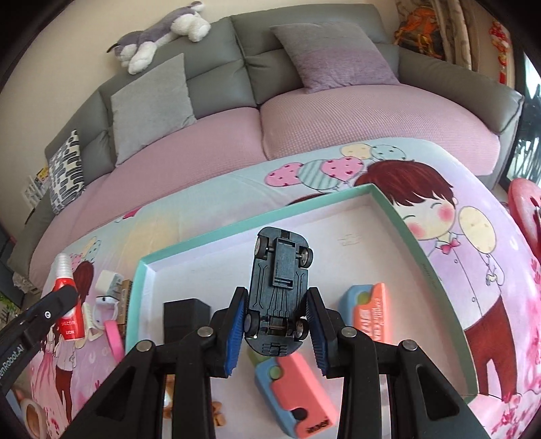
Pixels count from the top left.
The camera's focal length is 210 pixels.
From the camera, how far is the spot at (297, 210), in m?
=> 0.214 meters.
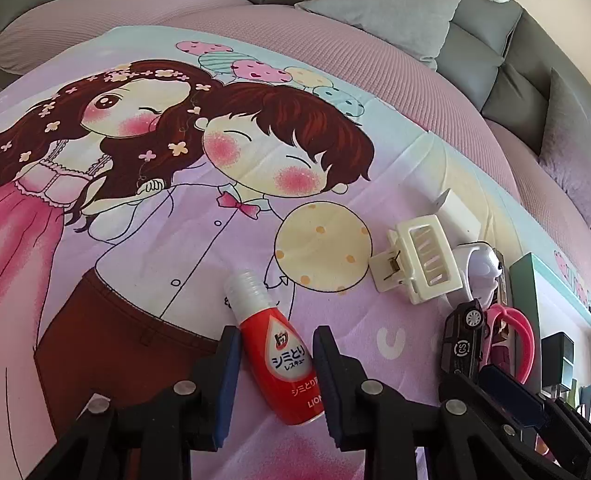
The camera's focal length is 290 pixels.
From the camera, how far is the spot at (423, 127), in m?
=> 0.338 meters.
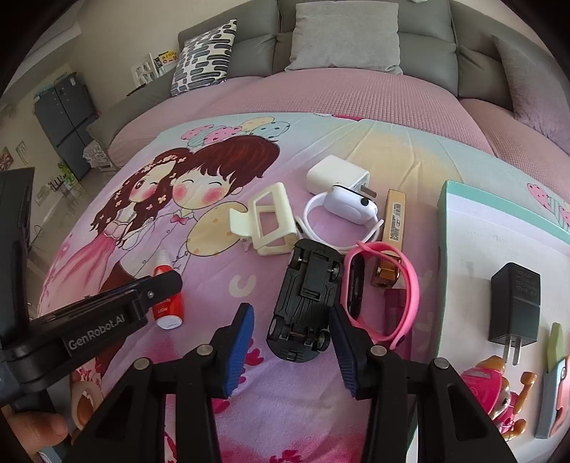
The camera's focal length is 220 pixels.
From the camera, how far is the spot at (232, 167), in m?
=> 0.243 meters.
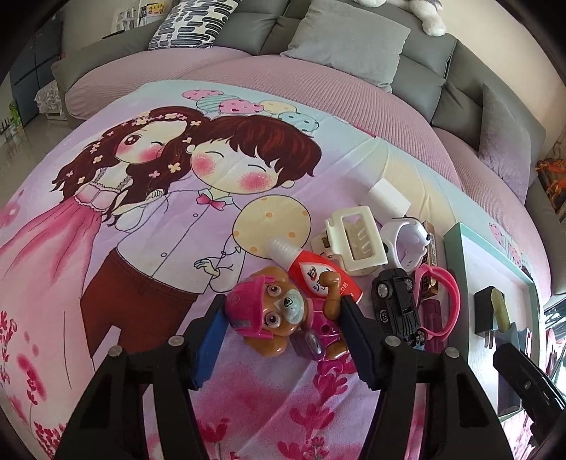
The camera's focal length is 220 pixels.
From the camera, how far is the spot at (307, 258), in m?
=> 0.147 meters.
